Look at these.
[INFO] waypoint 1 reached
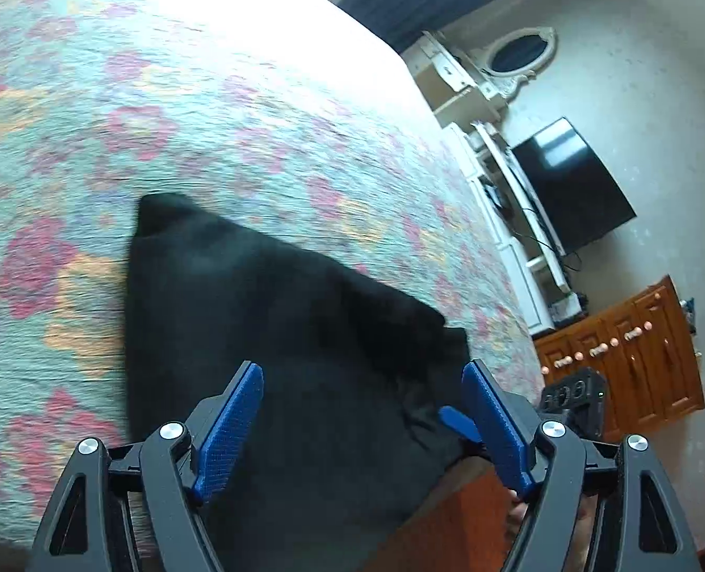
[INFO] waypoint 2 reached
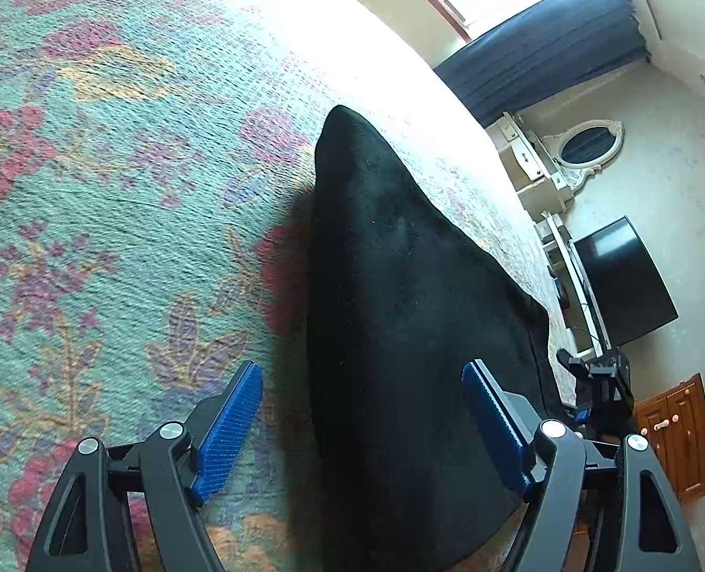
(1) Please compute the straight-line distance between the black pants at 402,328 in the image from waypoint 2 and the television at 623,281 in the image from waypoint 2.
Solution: 211.2 cm
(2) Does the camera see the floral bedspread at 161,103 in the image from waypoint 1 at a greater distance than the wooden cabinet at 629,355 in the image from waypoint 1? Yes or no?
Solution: No
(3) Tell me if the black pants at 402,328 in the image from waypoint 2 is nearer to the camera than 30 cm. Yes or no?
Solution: Yes
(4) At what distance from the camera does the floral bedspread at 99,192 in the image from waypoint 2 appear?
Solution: 10.4 cm
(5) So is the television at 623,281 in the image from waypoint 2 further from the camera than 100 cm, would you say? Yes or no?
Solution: Yes
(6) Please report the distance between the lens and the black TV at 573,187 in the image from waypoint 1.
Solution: 144.7 cm
